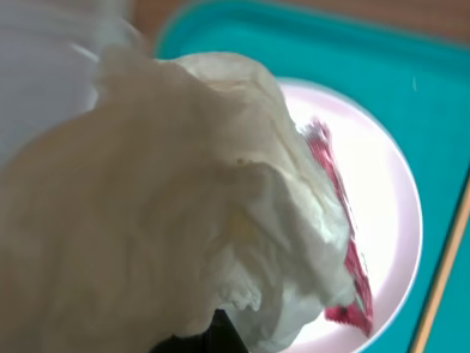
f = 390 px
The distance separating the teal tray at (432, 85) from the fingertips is 26 cm.
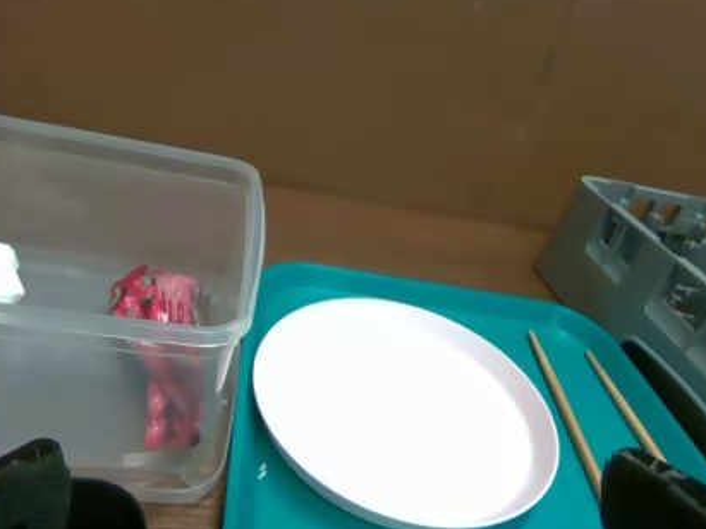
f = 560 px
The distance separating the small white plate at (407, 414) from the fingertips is 26 cm.
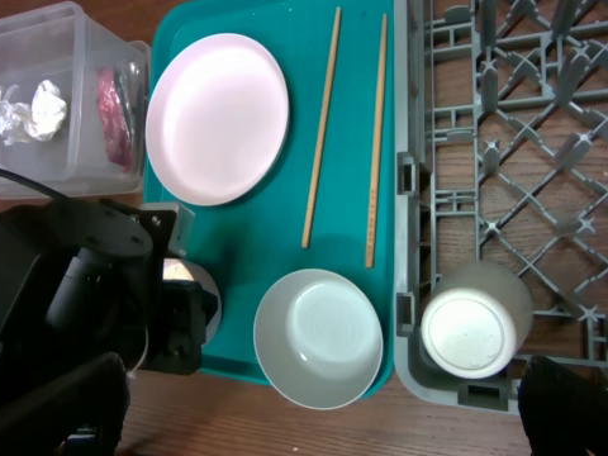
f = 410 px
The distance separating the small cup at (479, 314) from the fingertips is 17 cm.
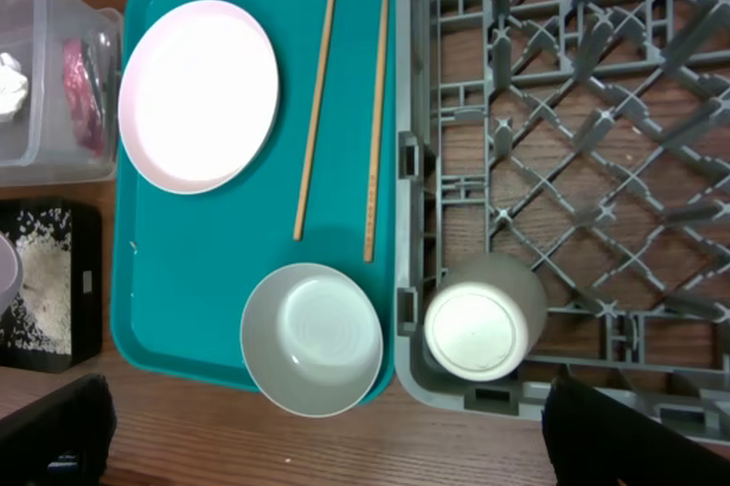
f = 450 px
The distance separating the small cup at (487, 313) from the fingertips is 17 cm.
